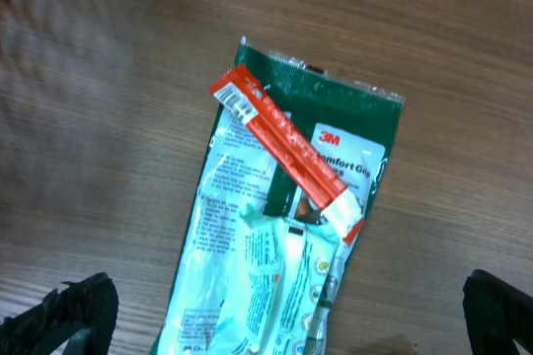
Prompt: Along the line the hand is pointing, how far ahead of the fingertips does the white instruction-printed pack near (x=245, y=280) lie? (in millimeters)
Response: Around 90 mm to go.

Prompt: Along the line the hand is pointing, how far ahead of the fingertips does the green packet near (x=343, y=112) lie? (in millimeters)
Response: Around 183 mm to go.

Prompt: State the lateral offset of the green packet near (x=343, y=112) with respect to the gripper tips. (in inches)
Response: Best guess: 1.4 in to the right.

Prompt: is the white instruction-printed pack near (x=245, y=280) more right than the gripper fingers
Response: no

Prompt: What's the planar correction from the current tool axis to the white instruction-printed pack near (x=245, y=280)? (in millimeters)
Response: You'd move 35 mm to the left and 83 mm down.

